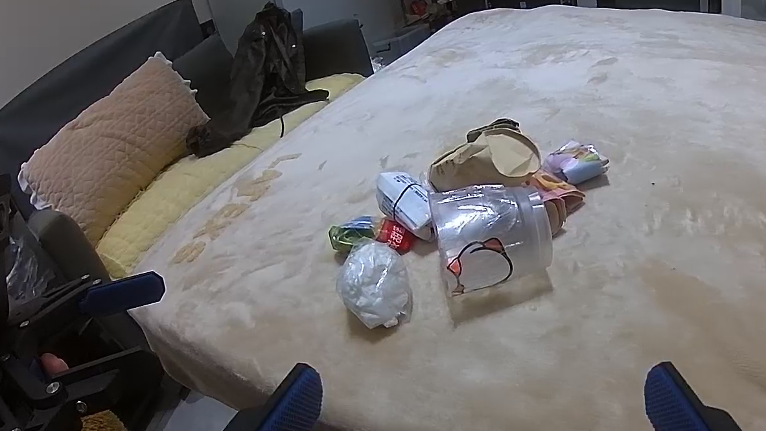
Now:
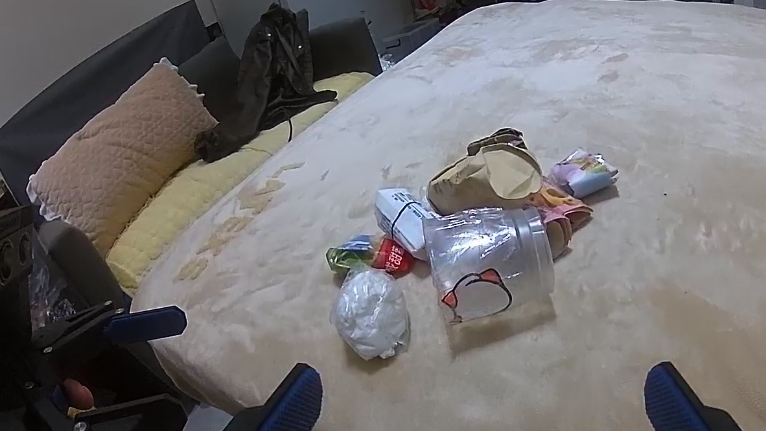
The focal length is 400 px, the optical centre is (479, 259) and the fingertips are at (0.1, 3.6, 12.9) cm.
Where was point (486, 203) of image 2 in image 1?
[488, 181]
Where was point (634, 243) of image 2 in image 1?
[624, 226]
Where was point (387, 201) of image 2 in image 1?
[389, 183]
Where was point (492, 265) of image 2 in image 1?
[495, 235]
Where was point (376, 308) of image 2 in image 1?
[380, 278]
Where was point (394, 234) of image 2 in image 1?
[396, 214]
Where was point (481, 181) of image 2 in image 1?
[483, 160]
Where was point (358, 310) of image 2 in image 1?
[364, 278]
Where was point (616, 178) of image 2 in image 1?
[607, 168]
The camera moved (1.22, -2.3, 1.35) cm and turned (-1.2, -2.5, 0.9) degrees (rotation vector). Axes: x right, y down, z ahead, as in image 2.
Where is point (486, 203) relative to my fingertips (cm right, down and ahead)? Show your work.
In image 1: (488, 181)
Lens distortion: small
Corrected for the turn = (488, 181) rotated by (1.2, 2.5, -0.9) degrees = (504, 172)
Parallax in y = 172 - 203 = -31 px
Pixels from centre = 172 - 259 = -87 px
Depth = (focal length * move down - pixels from centre * move ahead) / parallax = (400 * (-2.3) - (-87) * 1.35) / (-31) = (-920 - (-117.45)) / (-31) = -802.55 / (-31) = 25.9 cm
Right of the camera = (x - centre x) * depth / focal length = (486 - 479) * 25.9 / 400 = 0.5 cm
Down from the camera = (y - centre y) * depth / focal length = (203 - 259) * 25.9 / 400 = -3.6 cm
From the fingertips = (right, down, depth) - fingertips = (0.5, -3.6, 25.9) - (0.1, 3.6, 12.9) = (0.4, -7.2, 13.0) cm
Would the fingertips close on that exact spot? no
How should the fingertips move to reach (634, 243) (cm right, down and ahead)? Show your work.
In image 1: (624, 226)
Lens distortion: small
Corrected for the turn = (624, 226) rotated by (1.2, 2.5, -0.9) degrees = (644, 214)
Parallax in y = 214 - 243 = -29 px
Pixels from centre = 214 - 259 = -45 px
Depth = (focal length * move down - pixels from centre * move ahead) / parallax = (400 * (-2.3) - (-45) * 1.35) / (-29) = (-920 - (-60.75)) / (-29) = -859.25 / (-29) = 29.6 cm
Right of the camera: about 12.2 cm
Down from the camera: about -1.3 cm
From the fingertips = (right, down, depth) - fingertips = (12.2, -1.3, 29.6) - (0.1, 3.6, 12.9) = (12.1, -4.9, 16.7) cm
Would the fingertips close on that exact spot? no
